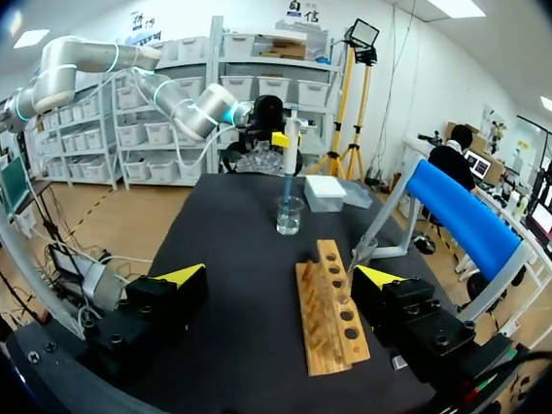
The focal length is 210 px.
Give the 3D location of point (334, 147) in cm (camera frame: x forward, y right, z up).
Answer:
(180.9, 55.0, 55.6)

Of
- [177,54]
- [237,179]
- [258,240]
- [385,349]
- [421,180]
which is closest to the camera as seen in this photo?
[385,349]

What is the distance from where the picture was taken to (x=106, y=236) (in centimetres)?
136.3

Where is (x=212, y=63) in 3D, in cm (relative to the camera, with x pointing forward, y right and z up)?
(141.2, -56.9, 124.2)

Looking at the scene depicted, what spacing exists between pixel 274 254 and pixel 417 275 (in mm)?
364

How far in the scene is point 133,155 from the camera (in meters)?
2.05

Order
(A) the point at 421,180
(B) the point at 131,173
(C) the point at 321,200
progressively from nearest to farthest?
(A) the point at 421,180, (C) the point at 321,200, (B) the point at 131,173

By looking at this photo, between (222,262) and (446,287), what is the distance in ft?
5.83

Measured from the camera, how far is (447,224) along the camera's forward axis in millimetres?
236

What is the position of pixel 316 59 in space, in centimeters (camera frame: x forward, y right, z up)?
(154.8, 37.6, 138.5)

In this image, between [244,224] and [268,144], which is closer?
[244,224]

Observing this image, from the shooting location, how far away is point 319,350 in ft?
0.87

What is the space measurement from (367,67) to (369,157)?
1.24 m

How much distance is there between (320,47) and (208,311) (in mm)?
2490

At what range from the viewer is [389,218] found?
0.61 metres

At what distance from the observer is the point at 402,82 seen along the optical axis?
6.258ft

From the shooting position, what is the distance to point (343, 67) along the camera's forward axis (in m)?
1.44

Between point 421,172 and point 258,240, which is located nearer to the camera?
point 421,172

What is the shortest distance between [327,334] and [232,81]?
6.045 feet

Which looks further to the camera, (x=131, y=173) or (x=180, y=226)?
(x=131, y=173)

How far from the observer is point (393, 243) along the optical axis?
0.51 meters

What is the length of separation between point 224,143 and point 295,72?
3.601 ft

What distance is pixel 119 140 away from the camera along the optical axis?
170.4cm
